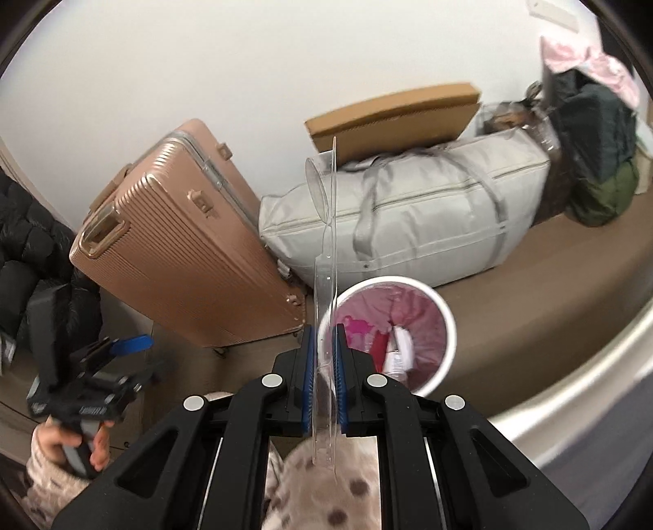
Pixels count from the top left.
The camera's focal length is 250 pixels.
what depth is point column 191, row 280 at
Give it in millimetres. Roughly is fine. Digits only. 490
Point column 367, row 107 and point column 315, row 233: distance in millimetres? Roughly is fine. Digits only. 270
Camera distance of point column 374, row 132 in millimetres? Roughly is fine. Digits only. 442
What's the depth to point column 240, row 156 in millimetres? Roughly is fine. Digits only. 594
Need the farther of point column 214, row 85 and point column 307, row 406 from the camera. point column 214, row 85
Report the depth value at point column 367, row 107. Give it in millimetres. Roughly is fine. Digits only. 393
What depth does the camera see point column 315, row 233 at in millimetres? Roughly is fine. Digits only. 483
